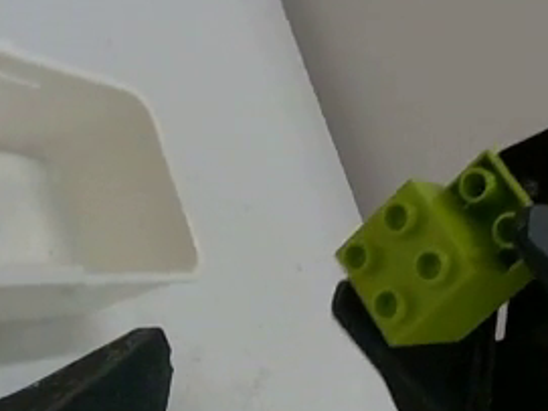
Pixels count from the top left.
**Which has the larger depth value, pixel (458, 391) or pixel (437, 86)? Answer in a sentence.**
Pixel (437, 86) is deeper.

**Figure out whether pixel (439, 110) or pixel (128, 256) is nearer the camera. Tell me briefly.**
Pixel (128, 256), it seems.

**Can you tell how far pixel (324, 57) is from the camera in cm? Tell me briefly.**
Around 84.7 cm.

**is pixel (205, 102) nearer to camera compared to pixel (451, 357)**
no

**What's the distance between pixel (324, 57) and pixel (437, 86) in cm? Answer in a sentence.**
It comes to 12.9 cm.

